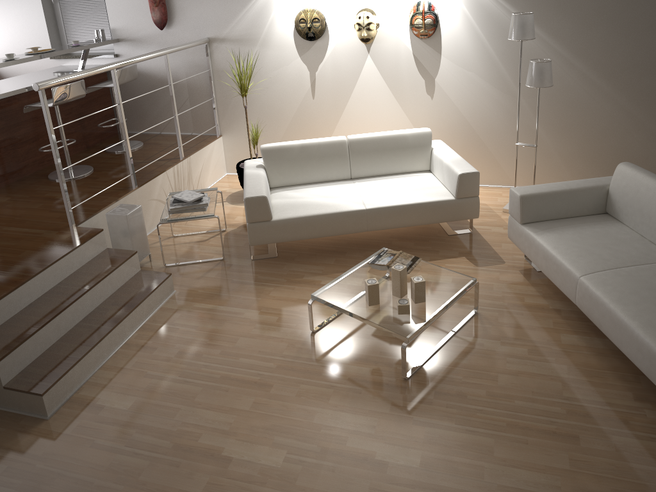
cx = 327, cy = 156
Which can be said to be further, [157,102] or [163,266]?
[157,102]

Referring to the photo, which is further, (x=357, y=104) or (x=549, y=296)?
(x=357, y=104)

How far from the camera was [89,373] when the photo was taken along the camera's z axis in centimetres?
315

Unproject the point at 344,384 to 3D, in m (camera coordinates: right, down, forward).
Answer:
(0.09, 1.21, 2.97)

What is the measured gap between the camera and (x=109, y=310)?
3.51 meters

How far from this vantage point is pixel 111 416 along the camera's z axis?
2.86 m

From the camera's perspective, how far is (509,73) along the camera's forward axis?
5028mm

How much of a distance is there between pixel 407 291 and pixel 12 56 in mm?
3918

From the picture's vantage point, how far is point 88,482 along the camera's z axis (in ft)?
8.15

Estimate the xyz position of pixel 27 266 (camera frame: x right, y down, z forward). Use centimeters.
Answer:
(-187, 69, 350)

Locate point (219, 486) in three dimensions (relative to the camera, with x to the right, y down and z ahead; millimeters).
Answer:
(-469, 1425, 2421)

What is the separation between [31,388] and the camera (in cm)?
287

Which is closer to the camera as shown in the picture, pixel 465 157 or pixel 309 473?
pixel 309 473

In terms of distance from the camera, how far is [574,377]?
114 inches

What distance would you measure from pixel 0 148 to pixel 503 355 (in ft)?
14.5

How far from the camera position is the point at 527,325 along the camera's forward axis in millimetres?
3335

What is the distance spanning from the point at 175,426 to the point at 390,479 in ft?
3.55

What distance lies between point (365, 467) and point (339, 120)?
3.63 meters

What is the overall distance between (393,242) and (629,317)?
1.97m

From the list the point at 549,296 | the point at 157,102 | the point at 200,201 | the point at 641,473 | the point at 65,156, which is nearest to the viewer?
the point at 641,473

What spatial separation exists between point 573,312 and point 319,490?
1922mm

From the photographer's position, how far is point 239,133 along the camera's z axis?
6.04 m

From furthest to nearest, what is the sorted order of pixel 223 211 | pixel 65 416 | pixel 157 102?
pixel 157 102
pixel 223 211
pixel 65 416
